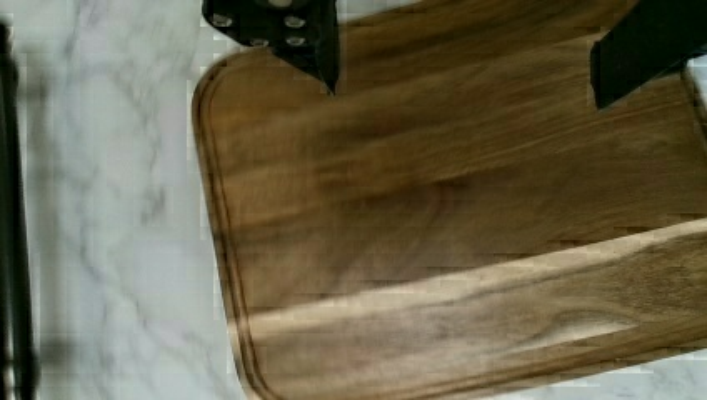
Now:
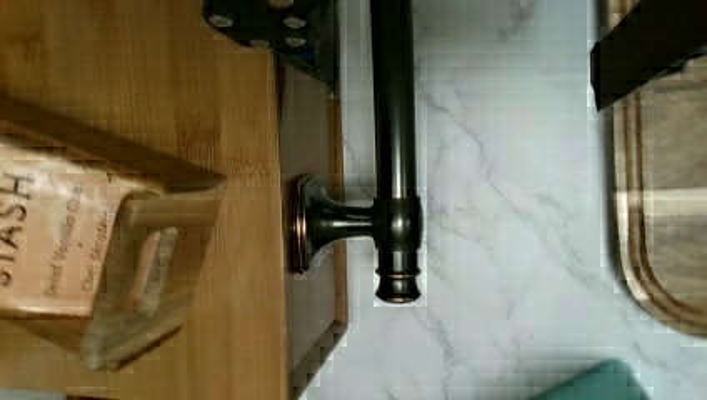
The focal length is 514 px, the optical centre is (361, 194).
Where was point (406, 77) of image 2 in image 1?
[14, 260]
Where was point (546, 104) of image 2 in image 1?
[180, 260]
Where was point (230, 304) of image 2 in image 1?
out of view
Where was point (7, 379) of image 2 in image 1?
out of view
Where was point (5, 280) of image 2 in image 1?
out of view
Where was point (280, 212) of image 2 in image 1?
out of view
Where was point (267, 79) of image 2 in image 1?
out of view
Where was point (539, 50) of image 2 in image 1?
[170, 221]
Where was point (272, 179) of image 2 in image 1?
out of view
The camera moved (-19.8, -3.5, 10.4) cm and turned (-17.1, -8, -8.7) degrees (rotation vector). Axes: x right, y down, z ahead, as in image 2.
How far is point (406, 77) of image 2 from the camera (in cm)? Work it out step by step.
Match in image 1: (14, 260)
Lens distortion: small
Without the rotation = (14, 260) rotated by (17.1, 8, 8.7) degrees = (110, 61)
Disparity in x = 110 − 406 = -296 px
Pixels from centre = 110 − 361 = -251 px
Depth = (focal length × move right − pixels from centre × move ahead) / disparity = (514 × (-19.8) − (-251) × 10.4) / (-296) = (-10177.2 − (-2610.4)) / (-296) = -7566.8 / (-296) = 25.6 cm
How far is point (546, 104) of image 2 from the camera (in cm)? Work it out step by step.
Match in image 1: (180, 260)
Lens distortion: small
Without the rotation = (180, 260) rotated by (17.1, 8, 8.7) degrees = (260, 84)
Disparity in x = 260 − 546 = -286 px
Pixels from centre = 260 − 361 = -101 px
Depth = (focal length × move right − pixels from centre × move ahead) / disparity = (514 × (-19.8) − (-101) × 10.4) / (-286) = (-10177.2 − (-1050.4)) / (-286) = -9126.8 / (-286) = 31.9 cm
